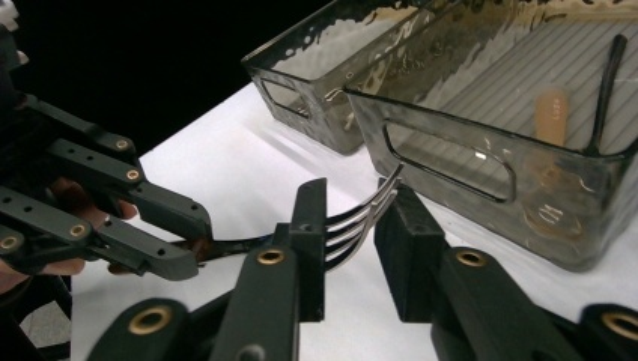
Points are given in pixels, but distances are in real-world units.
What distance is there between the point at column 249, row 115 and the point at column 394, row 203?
Approximately 37.9 centimeters.
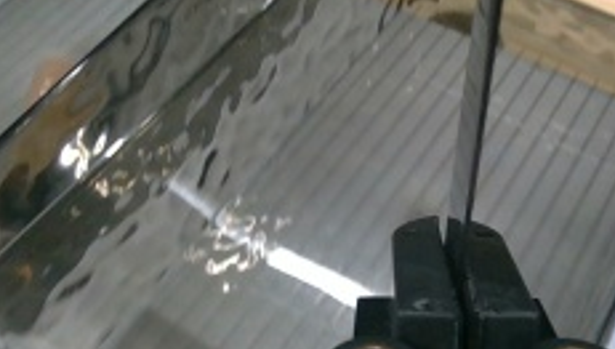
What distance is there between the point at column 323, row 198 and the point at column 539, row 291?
Approximately 10.0 centimeters.
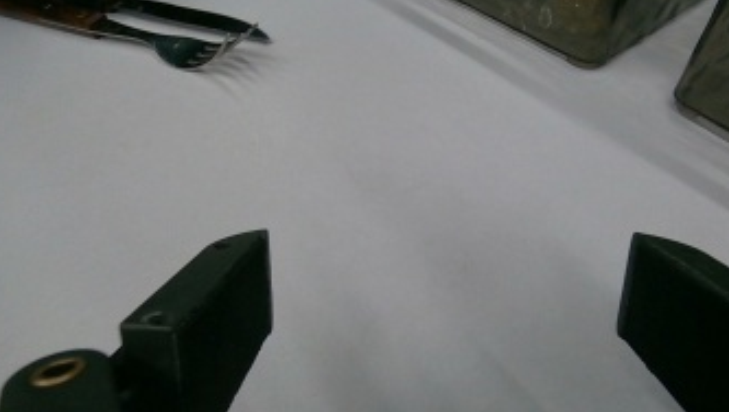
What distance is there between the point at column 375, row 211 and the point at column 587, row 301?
Approximately 7.5 centimeters.
